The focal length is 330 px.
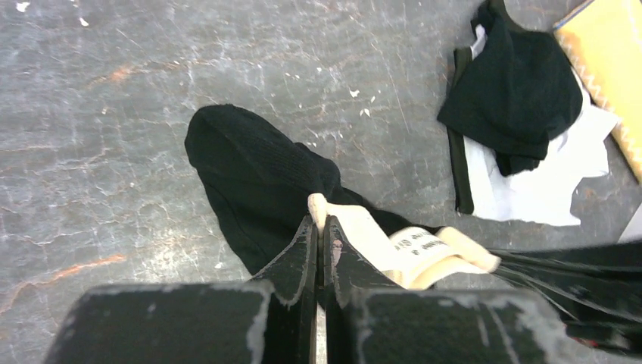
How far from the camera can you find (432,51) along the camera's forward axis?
1.310ft

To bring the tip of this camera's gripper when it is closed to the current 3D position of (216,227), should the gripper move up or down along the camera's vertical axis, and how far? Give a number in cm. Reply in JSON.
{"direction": "down", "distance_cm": 2.3}

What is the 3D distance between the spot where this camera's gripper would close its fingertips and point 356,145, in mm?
218

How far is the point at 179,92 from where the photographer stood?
0.314m

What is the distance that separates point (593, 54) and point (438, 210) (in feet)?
1.018

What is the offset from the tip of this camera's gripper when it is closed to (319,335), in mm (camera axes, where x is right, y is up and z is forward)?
(0, -29, -46)

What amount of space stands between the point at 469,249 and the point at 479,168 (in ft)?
0.616

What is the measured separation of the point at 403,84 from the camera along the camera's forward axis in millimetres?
382

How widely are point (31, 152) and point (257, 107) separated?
197mm

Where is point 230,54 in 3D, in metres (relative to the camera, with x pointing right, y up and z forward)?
(-0.097, 0.131, 0.332)

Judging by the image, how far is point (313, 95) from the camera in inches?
13.77

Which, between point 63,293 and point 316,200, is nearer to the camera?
point 316,200

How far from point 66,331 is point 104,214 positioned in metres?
0.305

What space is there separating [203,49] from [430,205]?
0.957 feet

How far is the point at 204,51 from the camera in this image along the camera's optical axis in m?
0.325

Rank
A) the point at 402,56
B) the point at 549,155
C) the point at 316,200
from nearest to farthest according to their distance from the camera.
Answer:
the point at 316,200
the point at 402,56
the point at 549,155

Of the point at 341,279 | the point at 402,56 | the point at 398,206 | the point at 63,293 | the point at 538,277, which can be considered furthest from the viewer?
the point at 402,56

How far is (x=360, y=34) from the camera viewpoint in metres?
0.375

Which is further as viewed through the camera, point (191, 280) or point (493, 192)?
point (493, 192)

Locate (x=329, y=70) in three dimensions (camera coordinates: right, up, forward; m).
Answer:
(0.004, 0.123, 0.359)

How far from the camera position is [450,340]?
1.18 inches

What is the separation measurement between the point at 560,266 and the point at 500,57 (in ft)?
0.793

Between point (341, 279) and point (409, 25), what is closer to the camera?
point (341, 279)

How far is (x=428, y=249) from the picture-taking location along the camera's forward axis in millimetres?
220

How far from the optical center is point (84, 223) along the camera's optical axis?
0.279 m

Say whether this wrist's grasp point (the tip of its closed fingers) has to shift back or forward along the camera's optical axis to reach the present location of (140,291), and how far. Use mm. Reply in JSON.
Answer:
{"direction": "back", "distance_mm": 116}

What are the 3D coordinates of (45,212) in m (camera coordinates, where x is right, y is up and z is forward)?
(-0.237, -0.025, 0.272)
